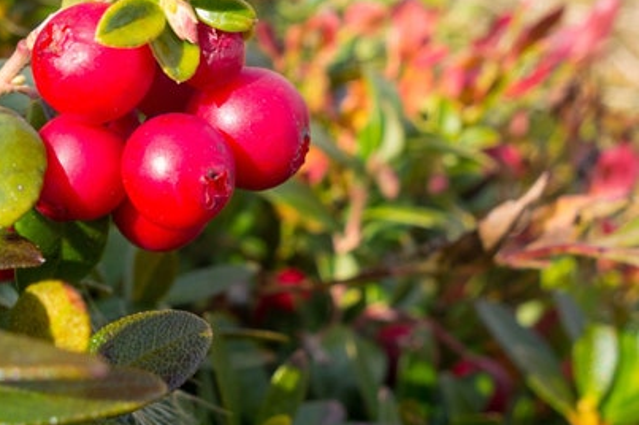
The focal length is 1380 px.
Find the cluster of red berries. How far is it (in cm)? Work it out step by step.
Location: (159, 129)
Endpoints: (42, 97), (305, 154)
Size in pixels = √((305 − 42)² + (154 − 97)²) = 269 px
Physical size ≈ 2.0 cm
Distance = focal length × physical size / size in pixels = 1380 × 2.0 / 269 = 10.3 cm
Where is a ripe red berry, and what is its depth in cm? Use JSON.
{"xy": [88, 67], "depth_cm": 10.0}
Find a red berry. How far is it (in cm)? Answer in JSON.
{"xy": [257, 124], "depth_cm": 10.5}
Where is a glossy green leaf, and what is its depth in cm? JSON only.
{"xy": [5, 402], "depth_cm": 8.7}
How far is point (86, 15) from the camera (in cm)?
10.3
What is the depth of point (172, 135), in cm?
10.1
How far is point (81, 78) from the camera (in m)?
0.10
